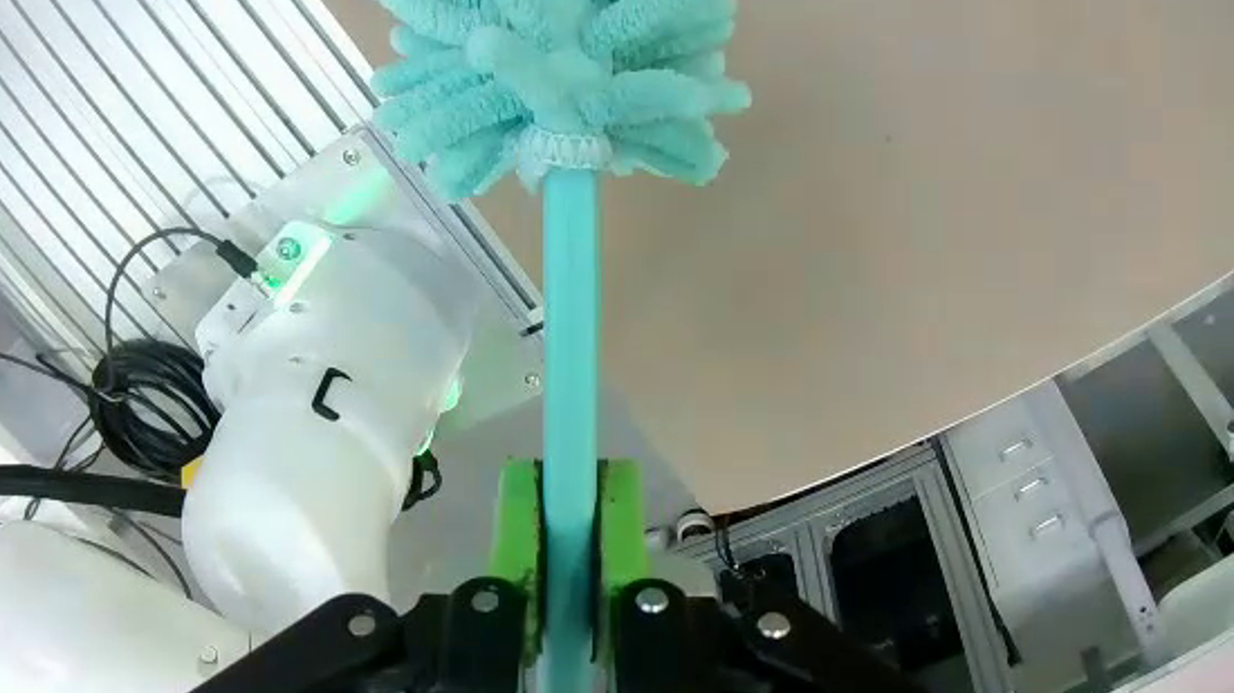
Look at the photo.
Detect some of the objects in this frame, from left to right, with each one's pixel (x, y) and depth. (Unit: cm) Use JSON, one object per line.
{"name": "white drawer cabinet", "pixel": [997, 447], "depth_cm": 130.6}
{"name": "white drawer cabinet", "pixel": [1030, 530], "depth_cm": 115.1}

